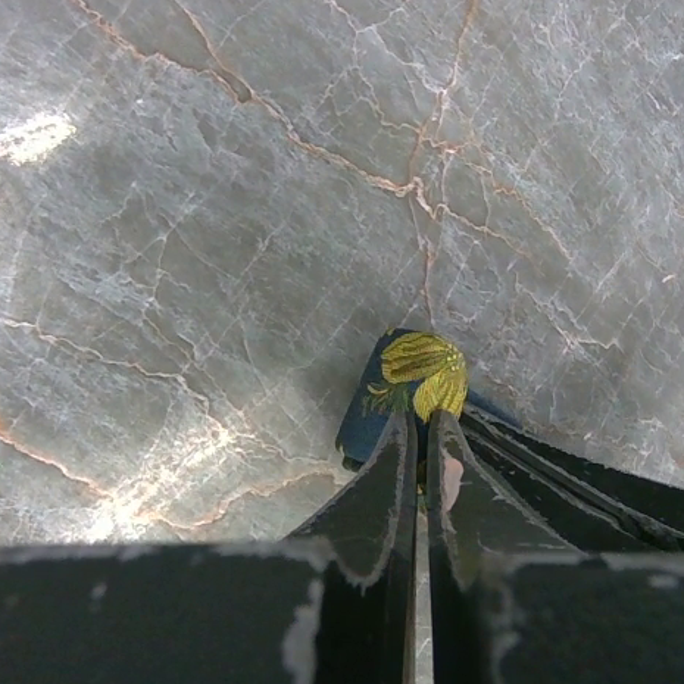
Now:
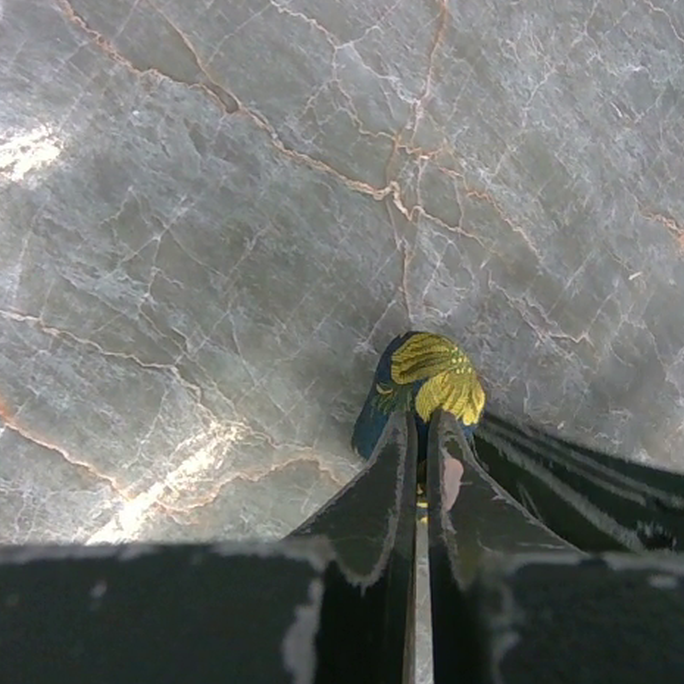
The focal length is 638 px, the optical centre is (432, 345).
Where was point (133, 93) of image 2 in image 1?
[137, 80]
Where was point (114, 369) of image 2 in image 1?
[115, 379]
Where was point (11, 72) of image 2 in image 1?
[3, 56]
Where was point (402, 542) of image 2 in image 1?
on the gripper
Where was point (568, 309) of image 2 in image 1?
[598, 314]
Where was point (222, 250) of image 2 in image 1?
[233, 251]
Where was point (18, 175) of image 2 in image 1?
[11, 169]
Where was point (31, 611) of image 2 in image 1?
on the gripper
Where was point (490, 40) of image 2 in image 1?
[522, 25]
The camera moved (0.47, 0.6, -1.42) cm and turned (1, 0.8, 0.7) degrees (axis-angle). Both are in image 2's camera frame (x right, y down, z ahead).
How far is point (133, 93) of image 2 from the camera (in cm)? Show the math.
In image 1: (137, 80)
Lens distortion: small
Corrected for the turn = (137, 80) rotated by (-1, -0.8, -0.7) degrees = (125, 95)
Shift in x = 125 - 133 = -8 px, too small to triangulate
Depth by eye ≈ 17.2 cm
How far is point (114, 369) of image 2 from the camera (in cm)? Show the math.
In image 1: (115, 379)
Lens distortion: small
Corrected for the turn = (115, 379) rotated by (-1, -0.8, -0.7) degrees = (104, 394)
Shift in y = 394 - 369 = 25 px
Pixels from centre = 394 - 345 = 49 px
Depth = (focal length * move down - pixels from centre * move ahead) / shift = (638 * 0.6 - 49 * (-1.42)) / 25 = (382.8 - (-69.58)) / 25 = 452.38 / 25 = 18.1 cm
